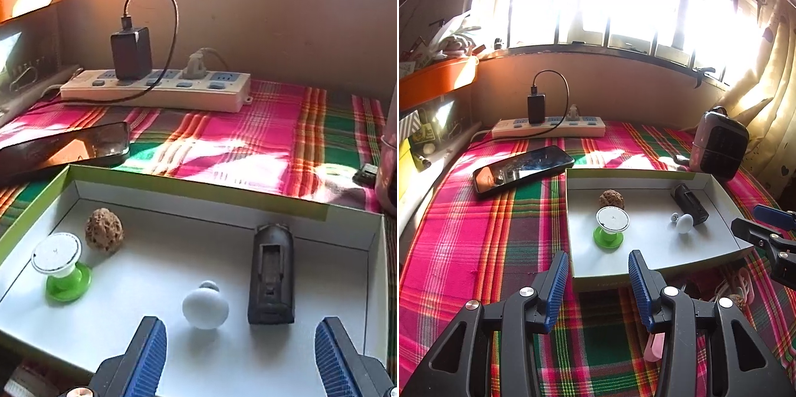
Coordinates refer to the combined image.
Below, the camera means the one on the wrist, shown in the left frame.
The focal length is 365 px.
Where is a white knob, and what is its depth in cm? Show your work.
Position in the image: (205, 308)
Edge pixels: (192, 291), (220, 326)
Size in the image = √((220 − 192)² + (326 − 291)²) = 45 px
Physical size ≈ 2.5 cm
Distance from the camera = focal length × physical size / size in the image = 365 × 2.5 / 45 = 20.3 cm
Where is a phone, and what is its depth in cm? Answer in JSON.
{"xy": [58, 157], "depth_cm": 32.0}
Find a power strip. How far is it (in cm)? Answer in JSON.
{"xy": [216, 94], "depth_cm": 39.4}
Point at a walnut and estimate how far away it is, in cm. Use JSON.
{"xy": [103, 230], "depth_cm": 22.6}
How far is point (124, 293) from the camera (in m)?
0.22
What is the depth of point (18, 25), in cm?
42.7
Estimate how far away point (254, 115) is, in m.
0.40
